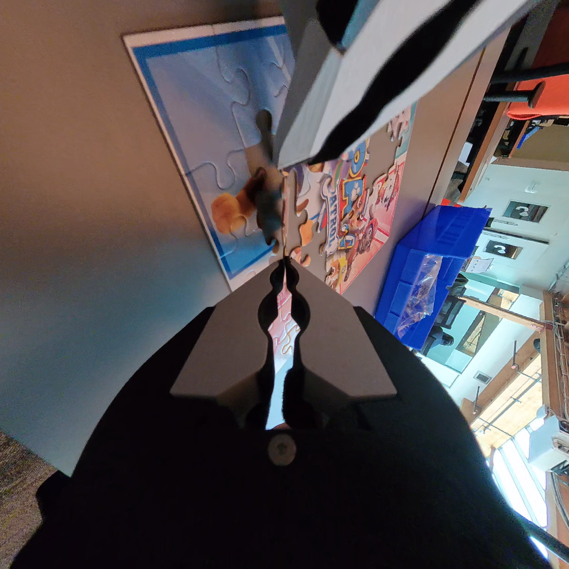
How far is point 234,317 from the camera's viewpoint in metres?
0.089

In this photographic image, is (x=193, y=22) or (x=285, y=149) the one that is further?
(x=285, y=149)

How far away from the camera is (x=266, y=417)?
20.0 centimetres

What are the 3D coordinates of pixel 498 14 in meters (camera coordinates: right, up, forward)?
(0.072, 0.091, 0.080)

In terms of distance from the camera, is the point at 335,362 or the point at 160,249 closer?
the point at 335,362

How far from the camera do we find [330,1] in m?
0.061

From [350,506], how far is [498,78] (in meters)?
1.554

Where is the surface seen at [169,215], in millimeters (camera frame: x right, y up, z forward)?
(-47, 28, 97)

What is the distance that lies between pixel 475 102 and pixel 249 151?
564 mm

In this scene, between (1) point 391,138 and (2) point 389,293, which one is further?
(2) point 389,293

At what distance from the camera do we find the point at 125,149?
77 mm

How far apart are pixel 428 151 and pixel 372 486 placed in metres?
0.419

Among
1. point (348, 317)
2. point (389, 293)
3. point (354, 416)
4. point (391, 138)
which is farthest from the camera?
point (389, 293)

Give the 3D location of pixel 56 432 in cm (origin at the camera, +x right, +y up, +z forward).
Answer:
(-9.1, -5.9, 9.6)

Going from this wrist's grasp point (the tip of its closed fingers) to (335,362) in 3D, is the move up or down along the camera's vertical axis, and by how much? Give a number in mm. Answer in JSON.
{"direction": "down", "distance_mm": 39}

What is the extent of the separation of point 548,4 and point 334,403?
5.279 feet

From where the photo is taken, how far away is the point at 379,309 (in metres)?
0.487

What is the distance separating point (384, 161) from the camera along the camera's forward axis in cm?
23.7

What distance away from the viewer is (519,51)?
94.9cm

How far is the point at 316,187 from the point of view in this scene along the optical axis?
16.5 cm

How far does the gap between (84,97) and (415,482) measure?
0.122 metres

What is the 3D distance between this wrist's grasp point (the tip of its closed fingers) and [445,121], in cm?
37.1

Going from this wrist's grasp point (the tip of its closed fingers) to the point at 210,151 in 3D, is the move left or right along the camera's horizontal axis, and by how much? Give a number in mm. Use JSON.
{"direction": "left", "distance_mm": 31}

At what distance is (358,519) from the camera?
41 mm

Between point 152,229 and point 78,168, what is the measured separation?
0.028m

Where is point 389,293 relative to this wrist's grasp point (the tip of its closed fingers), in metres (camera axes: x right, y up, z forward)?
(0.197, -0.032, 0.297)

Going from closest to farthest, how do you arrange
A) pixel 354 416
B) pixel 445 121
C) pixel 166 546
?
pixel 166 546
pixel 354 416
pixel 445 121
